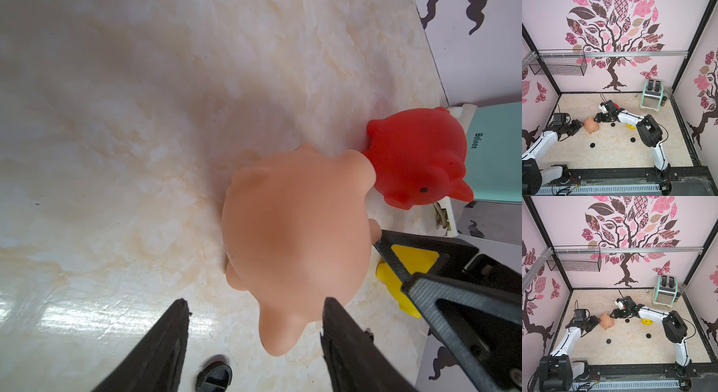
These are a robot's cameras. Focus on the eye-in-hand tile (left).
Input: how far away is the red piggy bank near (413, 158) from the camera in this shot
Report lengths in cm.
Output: 25.4 cm, roughly.
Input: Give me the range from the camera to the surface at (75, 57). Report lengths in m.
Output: It's roughly 0.118 m from the lens.
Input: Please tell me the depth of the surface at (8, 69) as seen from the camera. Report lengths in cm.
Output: Somewhere near 10.4 cm.
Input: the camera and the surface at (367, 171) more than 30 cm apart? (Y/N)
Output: N
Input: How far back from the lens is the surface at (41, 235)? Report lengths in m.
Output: 0.122 m or so.
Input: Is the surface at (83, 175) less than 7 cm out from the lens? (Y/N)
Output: N
